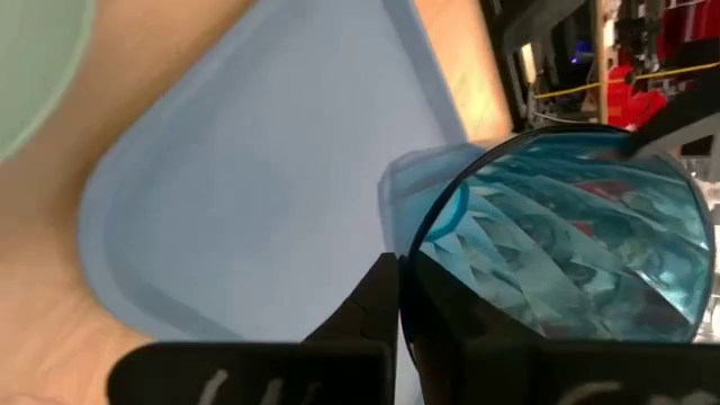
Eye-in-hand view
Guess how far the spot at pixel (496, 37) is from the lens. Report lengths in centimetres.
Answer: 56.3
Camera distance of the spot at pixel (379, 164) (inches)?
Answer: 14.1
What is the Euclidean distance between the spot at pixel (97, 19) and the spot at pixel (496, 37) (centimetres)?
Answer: 54.2
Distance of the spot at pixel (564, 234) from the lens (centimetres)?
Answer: 14.2
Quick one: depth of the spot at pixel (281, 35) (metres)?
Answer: 0.257
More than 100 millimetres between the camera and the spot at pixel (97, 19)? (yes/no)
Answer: yes
